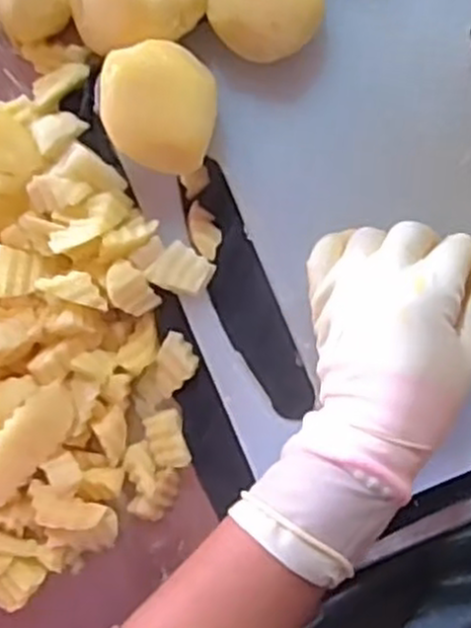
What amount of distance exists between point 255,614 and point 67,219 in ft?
0.724

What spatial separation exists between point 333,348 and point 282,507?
77 mm

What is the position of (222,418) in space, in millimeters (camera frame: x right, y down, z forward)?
(-6, 57, 422)

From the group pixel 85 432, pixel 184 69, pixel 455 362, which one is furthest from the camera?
pixel 85 432

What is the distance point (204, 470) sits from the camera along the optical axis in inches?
16.88

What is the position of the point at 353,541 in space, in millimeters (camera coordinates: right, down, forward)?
(52, 99, 332)

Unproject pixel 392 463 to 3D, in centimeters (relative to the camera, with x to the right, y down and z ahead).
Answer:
(6.9, 6.6, 33.4)

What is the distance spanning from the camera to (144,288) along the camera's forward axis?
41.9 centimetres

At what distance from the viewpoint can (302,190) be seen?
417 millimetres

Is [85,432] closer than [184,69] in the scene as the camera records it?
No

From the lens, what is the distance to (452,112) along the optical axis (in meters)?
0.402

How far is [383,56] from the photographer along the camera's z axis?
40.8 centimetres

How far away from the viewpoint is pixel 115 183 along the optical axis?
42.3 cm

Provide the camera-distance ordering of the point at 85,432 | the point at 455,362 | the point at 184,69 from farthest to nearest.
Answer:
1. the point at 85,432
2. the point at 184,69
3. the point at 455,362

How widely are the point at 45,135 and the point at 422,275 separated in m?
0.209

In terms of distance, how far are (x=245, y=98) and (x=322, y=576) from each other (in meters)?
0.243

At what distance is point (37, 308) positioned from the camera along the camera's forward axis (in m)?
0.430

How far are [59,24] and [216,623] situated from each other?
0.312 meters

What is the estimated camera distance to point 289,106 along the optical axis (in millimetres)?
415

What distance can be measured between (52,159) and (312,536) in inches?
9.27

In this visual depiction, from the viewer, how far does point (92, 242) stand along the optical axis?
1.354ft

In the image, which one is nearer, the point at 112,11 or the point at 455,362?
the point at 455,362

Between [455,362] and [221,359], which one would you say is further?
[221,359]
